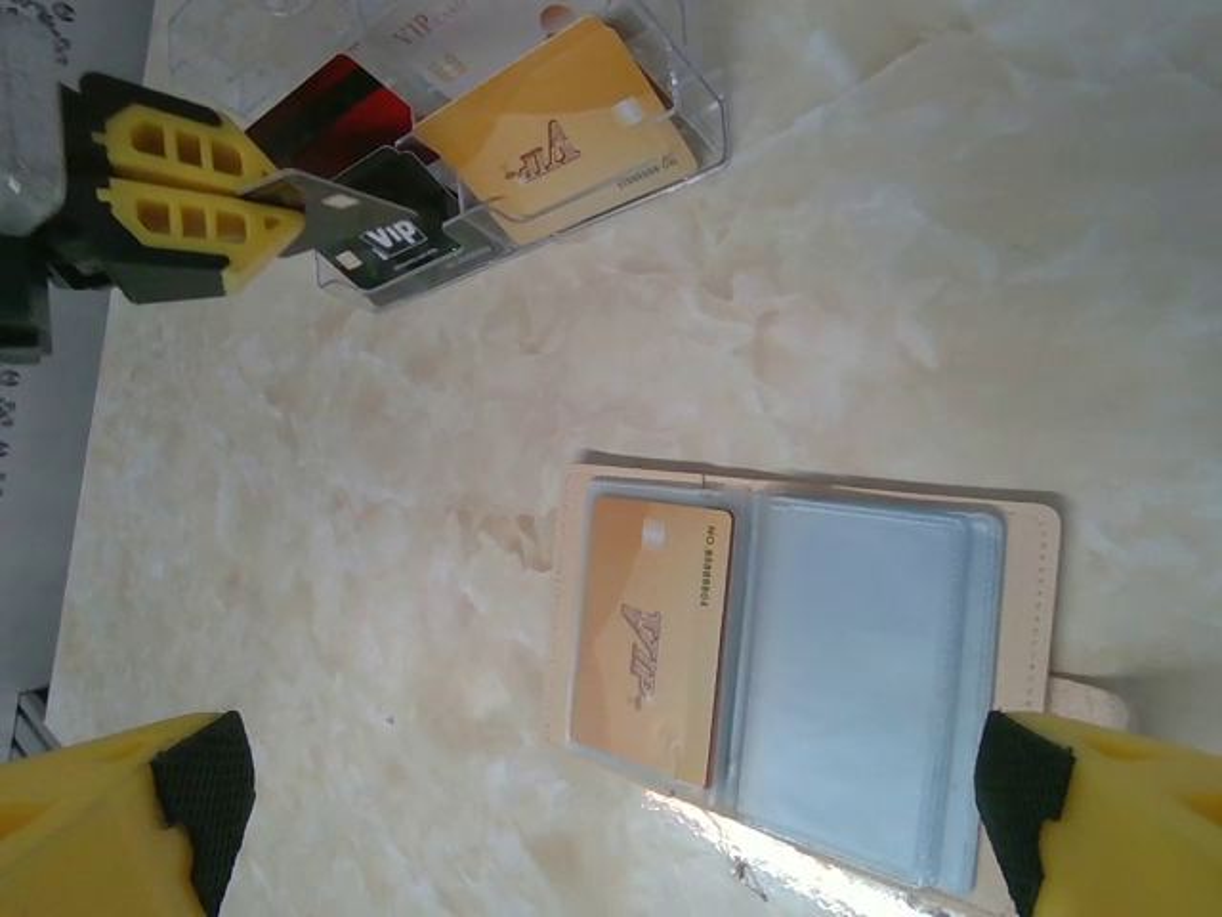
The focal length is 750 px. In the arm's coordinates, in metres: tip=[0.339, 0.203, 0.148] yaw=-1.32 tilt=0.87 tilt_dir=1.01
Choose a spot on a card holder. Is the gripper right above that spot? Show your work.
Card holder: at (871, 671)
Going straight down, the gripper lands at: (929, 655)
Error right in the picture ≈ -0.015 m
Error up in the picture ≈ -0.005 m
Picture right, in the arm's axes = (cos(yaw), sin(yaw)) = (cos(-1.32), sin(-1.32)) = (0.248, -0.969)
Picture up, in the arm's axes = (-sin(yaw), cos(yaw)) = (0.969, 0.248)
Move = error right × picture right + error up × picture up = -0.015 × (0.248, -0.969) + (-0.005) × (0.969, 0.248) = (-0.009, 0.013) m
Target = tip + move = (0.339, 0.203) + (-0.009, 0.013) = (0.330, 0.216) m
Length of the move = √((-0.009)² + 0.013²) = 0.016 m
Lined up (within 0.02 m)? 0.016 < 0.02, so yes
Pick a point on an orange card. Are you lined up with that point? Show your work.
Orange card: at (655, 640)
Going straight down, the gripper lands at: (929, 655)
Error right in the picture ≈ -0.084 m
Error up in the picture ≈ 0.000 m
Picture right, in the arm's axes = (cos(yaw), sin(yaw)) = (cos(-1.32), sin(-1.32)) = (0.248, -0.969)
Picture up, in the arm's axes = (-sin(yaw), cos(yaw)) = (0.969, 0.248)
Move = error right × picture right + error up × picture up = -0.084 × (0.248, -0.969) + 0.000 × (0.969, 0.248) = (-0.021, 0.081) m
Target = tip + move = (0.339, 0.203) + (-0.021, 0.081) = (0.318, 0.284) m
Length of the move = √((-0.021)² + 0.081²) = 0.084 m
Lined up (within 0.02 m)? 0.084 ≥ 0.02, so no
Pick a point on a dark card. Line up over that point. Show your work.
Dark card: at (392, 239)
Going straight down, the gripper lands at: (929, 655)
Error right in the picture ≈ -0.200 m
Error up in the picture ≈ 0.162 m
Picture right, in the arm's axes = (cos(yaw), sin(yaw)) = (cos(-1.32), sin(-1.32)) = (0.248, -0.969)
Picture up, in the arm's axes = (-sin(yaw), cos(yaw)) = (0.969, 0.248)
Move = error right × picture right + error up × picture up = -0.200 × (0.248, -0.969) + 0.162 × (0.969, 0.248) = (0.107, 0.234) m
Target = tip + move = (0.339, 0.203) + (0.107, 0.234) = (0.446, 0.437) m
Length of the move = √(0.107² + 0.234²) = 0.257 m
Lined up to begin with (within 0.02 m)? 0.257 ≥ 0.02, so no
